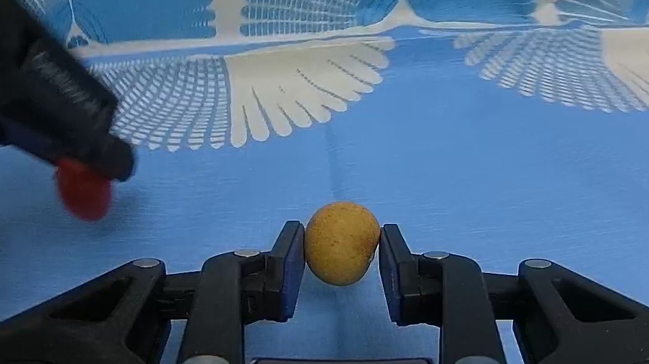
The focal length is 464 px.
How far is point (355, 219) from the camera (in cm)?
13.3
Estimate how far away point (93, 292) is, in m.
0.075
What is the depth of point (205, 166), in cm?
26.0
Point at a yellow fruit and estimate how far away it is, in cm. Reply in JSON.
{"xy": [343, 249], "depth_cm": 12.8}
